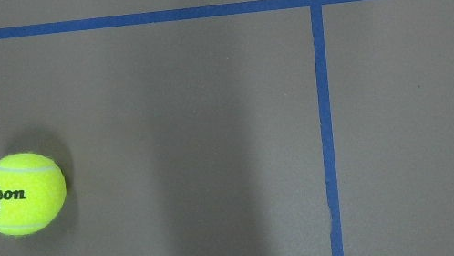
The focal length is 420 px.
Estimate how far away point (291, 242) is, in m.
0.379
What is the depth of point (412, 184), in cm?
36.8
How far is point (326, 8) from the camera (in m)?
0.374
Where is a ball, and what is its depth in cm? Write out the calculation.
Location: (21, 191)
Edge pixels: (21, 154), (21, 235)
Span in the image = 235 − 154 = 81 px
Actual span ≈ 6.6 cm
Depth = focal length × actual span / span in the image = 420 × 6.6 / 81 = 34.2 cm
